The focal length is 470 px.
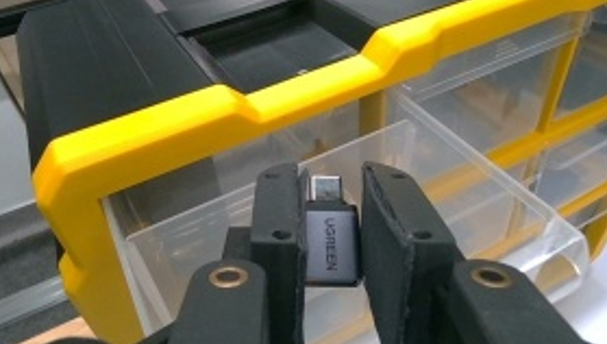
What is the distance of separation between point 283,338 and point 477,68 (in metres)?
0.17

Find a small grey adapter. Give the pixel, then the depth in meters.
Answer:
(333, 240), 0.101 meters

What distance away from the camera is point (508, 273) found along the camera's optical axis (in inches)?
2.88

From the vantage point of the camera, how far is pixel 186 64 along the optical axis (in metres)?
0.18

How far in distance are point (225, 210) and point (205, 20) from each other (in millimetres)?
95

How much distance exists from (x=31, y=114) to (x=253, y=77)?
0.279ft

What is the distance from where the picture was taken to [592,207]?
1.279 feet

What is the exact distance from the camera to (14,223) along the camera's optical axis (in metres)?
1.37

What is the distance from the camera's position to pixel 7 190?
131.3 cm

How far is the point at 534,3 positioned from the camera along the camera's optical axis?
0.21 meters

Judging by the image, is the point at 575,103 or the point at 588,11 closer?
the point at 588,11

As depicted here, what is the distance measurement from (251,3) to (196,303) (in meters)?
0.19

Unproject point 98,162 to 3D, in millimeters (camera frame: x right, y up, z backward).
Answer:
(-63, 3, -142)

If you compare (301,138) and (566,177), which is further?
(566,177)

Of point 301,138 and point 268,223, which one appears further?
point 301,138

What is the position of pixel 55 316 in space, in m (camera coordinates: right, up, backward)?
(-0.653, -0.381, -1.202)

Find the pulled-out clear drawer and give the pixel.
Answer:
[514, 231]

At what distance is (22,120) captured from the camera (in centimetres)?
121.5

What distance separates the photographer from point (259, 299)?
0.07 meters
